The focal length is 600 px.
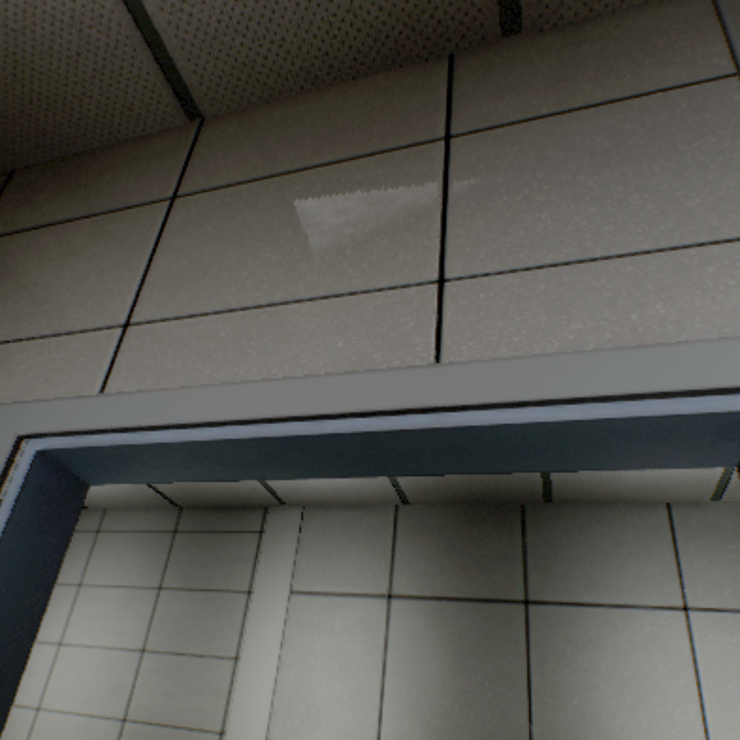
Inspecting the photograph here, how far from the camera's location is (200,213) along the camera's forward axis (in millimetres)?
1737

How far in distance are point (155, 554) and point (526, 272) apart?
14.8ft

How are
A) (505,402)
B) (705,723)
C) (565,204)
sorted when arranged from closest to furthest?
1. (505,402)
2. (565,204)
3. (705,723)

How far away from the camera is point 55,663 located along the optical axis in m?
4.49

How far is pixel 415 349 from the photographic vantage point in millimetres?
1235

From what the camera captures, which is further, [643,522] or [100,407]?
[643,522]

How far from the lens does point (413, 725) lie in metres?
3.61

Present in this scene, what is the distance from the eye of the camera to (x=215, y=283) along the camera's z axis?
1537mm

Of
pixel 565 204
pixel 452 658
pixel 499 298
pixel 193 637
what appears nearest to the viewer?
pixel 499 298

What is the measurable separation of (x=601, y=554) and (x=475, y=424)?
3.34 m

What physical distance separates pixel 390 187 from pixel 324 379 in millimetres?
592

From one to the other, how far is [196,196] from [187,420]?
82cm

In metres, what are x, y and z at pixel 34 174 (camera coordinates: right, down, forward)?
(-1.22, -0.70, 2.19)

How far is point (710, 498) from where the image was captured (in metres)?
3.95

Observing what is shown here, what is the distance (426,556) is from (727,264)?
346 cm

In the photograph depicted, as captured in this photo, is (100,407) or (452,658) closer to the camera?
(100,407)

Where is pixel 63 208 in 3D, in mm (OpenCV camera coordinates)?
(-1019, -528, 1990)

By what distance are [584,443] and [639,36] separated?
3.64 ft

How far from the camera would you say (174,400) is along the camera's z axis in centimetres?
131

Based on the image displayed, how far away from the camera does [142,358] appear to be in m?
1.45

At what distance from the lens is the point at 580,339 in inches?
45.0

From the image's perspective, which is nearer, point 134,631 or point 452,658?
point 452,658

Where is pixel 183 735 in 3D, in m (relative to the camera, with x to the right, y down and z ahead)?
(-1.31, 2.56, 3.91)
